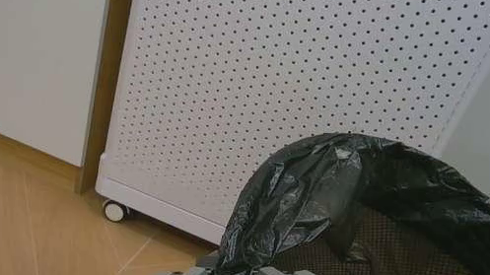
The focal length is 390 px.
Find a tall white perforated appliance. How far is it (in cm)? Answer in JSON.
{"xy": [269, 40], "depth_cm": 59.1}
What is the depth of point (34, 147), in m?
0.858
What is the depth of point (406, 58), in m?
0.541
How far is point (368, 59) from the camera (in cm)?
55.7
